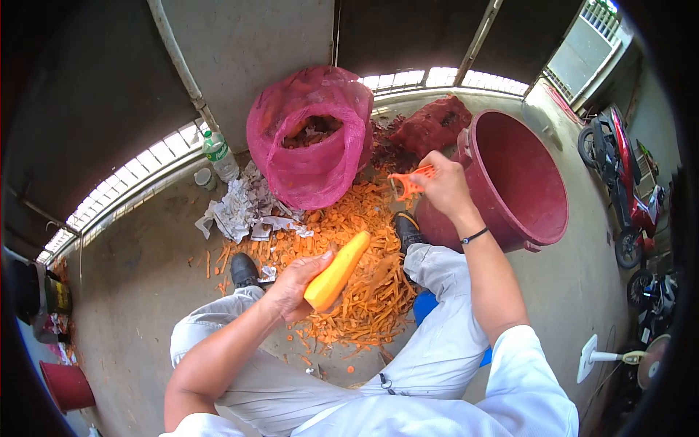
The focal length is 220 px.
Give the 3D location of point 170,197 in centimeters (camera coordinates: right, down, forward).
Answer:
(-89.5, -12.8, 87.9)

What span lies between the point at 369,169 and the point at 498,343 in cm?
88.7

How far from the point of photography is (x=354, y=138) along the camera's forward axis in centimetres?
59.9

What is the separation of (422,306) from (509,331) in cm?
50.1

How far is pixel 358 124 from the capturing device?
1.928 feet

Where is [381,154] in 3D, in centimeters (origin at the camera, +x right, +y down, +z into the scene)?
(17.0, -33.0, 105.1)

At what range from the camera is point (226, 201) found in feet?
2.735

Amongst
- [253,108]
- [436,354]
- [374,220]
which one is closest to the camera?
[436,354]

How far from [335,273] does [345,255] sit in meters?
0.031

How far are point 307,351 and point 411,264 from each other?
20.28 inches

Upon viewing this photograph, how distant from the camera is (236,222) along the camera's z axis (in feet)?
2.655

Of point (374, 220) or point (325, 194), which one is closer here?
point (325, 194)

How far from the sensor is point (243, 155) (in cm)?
96.9

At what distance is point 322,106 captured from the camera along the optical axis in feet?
1.903

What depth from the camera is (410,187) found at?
1.412 feet

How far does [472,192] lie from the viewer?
0.501m

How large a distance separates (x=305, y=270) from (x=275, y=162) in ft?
1.593

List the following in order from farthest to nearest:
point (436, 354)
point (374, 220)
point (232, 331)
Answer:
point (374, 220), point (436, 354), point (232, 331)

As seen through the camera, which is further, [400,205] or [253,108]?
[400,205]

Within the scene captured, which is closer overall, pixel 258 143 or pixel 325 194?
pixel 258 143

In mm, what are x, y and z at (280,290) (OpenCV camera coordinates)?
(-92, 96, 295)

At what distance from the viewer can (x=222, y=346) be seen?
251mm

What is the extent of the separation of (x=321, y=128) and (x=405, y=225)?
0.489 metres
